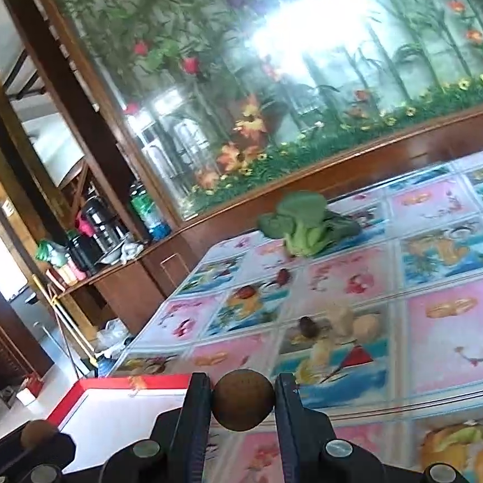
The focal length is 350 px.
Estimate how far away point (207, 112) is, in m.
1.370
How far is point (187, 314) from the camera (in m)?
0.596
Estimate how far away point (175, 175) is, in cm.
159.0
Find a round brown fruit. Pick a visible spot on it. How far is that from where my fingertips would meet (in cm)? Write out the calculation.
Where the fingertips would meet: pixel (245, 388), depth ≈ 12.9 cm
Round brown fruit: pixel (244, 399), depth ≈ 11.2 cm
Ahead = object depth − fingertip depth = 11.2 − 12.9 = -1.7 cm
Right of the fingertips ≈ 0.0 cm
Down from the fingertips ≈ -0.1 cm
Distance = √(ahead² + right² + down²) = √((-1.7)² + 0.0² + (-0.1)²) = 1.7 cm
